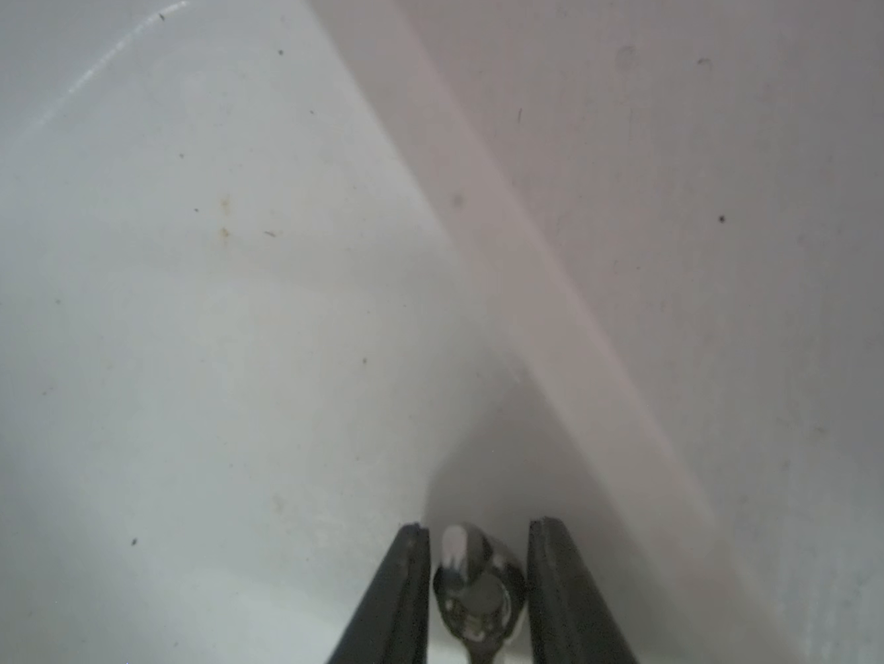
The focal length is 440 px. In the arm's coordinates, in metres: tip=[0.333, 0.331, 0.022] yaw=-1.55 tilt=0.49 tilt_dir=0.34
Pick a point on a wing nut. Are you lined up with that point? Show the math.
Wing nut: at (476, 588)
Where the gripper would land: (452, 534)
Offset right in the picture ≈ 0.006 m
Offset up in the picture ≈ -0.004 m
Picture right, in the arm's axes = (cos(yaw), sin(yaw)) = (cos(-1.55), sin(-1.55)) = (0.021, -1.000)
Picture up, in the arm's axes = (-sin(yaw), cos(yaw)) = (1.000, 0.021)
Move = offset right * picture right + offset up * picture up = 0.006 * (0.021, -1.000) + (-0.004) * (1.000, 0.021) = (-0.004, -0.006) m
Goal = tip + move = (0.333, 0.331) + (-0.004, -0.006) = (0.329, 0.325) m
Length of the move = sqrt((-0.004)^2 + (-0.006)^2) = 0.007 m
Lined up (within 0.02 m)? 0.007 < 0.02, so yes
